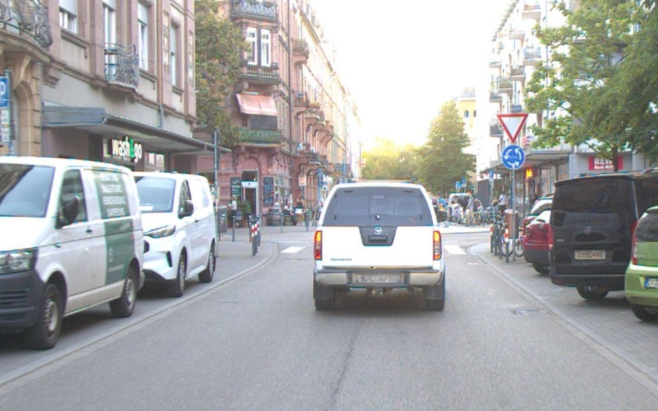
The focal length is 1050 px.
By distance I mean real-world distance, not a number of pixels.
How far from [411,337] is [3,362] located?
429 cm

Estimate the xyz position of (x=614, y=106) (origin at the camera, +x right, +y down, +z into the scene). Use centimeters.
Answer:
(709, -236, 2560)

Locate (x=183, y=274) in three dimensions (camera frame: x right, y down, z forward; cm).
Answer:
(-231, 106, 1732)

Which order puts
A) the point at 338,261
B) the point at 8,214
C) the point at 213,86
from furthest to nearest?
1. the point at 213,86
2. the point at 338,261
3. the point at 8,214

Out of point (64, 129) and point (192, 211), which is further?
point (64, 129)

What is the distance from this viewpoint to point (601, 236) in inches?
589

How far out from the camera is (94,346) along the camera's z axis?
1144 cm

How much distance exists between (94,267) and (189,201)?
17.4 feet

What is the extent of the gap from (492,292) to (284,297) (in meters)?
3.60

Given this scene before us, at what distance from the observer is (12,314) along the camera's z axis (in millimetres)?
10541

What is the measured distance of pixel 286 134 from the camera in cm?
7011

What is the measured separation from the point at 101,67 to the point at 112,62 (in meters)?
2.72

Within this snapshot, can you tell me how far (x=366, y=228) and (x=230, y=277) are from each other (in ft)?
26.8

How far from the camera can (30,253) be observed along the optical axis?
35.0 ft

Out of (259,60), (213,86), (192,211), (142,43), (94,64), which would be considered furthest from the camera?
(259,60)

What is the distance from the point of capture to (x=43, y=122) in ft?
75.1

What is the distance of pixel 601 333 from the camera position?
478 inches

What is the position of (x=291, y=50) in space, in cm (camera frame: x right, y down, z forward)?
(-259, -1029, 7368)

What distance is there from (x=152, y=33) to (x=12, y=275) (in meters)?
23.3

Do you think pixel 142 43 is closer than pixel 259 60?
Yes

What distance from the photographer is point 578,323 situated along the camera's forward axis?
1321 cm

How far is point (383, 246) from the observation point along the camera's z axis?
13.9 meters

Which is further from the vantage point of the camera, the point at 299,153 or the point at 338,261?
the point at 299,153
